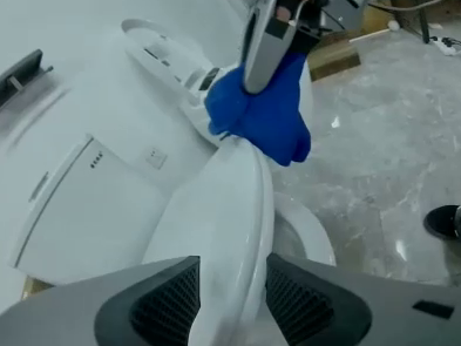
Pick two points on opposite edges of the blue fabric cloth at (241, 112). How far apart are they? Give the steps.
True size ≈ 10.1 cm
Endpoints: (208, 115), (298, 109)
Apparent size = √((298 − 208)² + (115 − 109)²) = 90 px
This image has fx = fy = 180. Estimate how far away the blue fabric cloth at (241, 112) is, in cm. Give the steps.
Distance = focal length × true size ÷ apparent size = 180 × 10.1 ÷ 90 = 20.2 cm
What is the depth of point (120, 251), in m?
0.37
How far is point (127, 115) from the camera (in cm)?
70.4
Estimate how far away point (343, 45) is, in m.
1.13
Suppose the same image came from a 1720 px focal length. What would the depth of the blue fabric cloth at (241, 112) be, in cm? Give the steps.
Distance = focal length × true size ÷ apparent size = 1720 × 10.1 ÷ 90 = 193.0 cm
